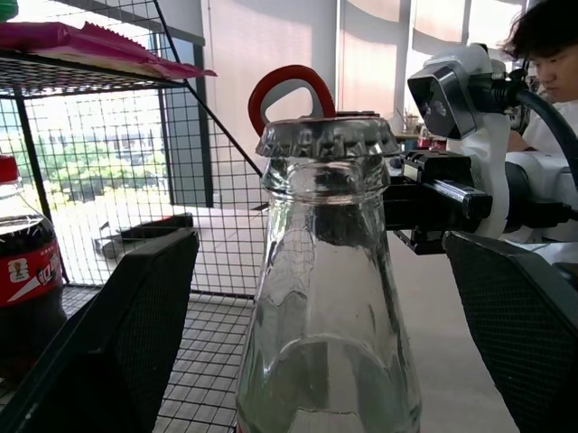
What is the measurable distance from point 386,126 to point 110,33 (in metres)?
0.162

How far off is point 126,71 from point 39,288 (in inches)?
6.12

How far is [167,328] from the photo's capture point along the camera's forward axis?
0.242ft

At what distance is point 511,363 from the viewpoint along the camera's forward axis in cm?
7.0

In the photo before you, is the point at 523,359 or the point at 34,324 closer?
the point at 523,359

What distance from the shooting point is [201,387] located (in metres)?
0.239

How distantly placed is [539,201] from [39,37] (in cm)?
26.6

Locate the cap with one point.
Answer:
(327,136)

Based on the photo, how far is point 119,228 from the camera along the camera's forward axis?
553 mm

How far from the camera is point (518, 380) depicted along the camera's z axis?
0.223 ft

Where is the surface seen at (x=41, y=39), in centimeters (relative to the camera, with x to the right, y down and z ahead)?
(-10.8, -7.7, 15.4)

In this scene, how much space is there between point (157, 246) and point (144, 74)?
205 millimetres

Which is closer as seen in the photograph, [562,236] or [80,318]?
[80,318]

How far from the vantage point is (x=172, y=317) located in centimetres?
7.7

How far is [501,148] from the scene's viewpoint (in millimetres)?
188

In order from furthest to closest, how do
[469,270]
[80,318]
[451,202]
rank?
[451,202], [469,270], [80,318]

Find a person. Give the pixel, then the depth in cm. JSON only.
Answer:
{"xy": [553, 46], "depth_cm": 85.0}

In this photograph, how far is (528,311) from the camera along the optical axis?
0.066 meters

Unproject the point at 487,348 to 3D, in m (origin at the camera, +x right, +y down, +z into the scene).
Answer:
(0.044, 0.029, 0.078)
